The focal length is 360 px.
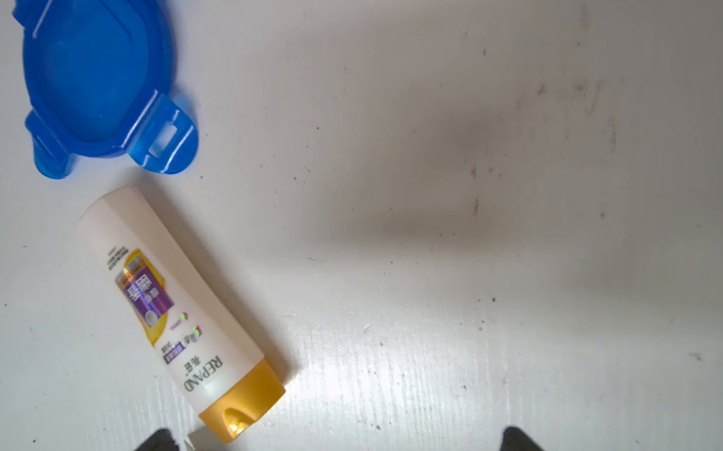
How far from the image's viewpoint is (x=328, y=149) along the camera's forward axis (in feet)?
0.522

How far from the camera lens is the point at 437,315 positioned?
15.7cm

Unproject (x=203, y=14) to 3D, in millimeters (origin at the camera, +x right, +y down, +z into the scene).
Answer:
(-74, -90, 164)

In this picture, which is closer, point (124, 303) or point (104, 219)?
point (104, 219)

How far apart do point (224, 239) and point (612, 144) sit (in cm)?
16.6

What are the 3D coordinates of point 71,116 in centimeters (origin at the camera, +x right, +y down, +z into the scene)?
(-14.7, -5.1, 17.1)

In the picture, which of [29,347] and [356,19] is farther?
[29,347]

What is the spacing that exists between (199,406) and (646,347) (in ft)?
0.612

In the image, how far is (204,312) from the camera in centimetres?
15.6

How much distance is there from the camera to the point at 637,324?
14.5 centimetres

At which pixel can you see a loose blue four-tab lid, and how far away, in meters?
(94, 54), 0.167 meters

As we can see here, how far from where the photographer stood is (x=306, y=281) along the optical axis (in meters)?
0.165

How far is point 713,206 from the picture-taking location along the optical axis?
0.457 ft

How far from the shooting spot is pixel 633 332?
0.146 meters

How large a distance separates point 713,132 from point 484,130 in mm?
75

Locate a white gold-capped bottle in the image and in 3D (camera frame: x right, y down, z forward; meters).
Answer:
(177, 311), at (-0.084, 0.037, 0.155)

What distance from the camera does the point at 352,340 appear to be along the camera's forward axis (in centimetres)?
16.4
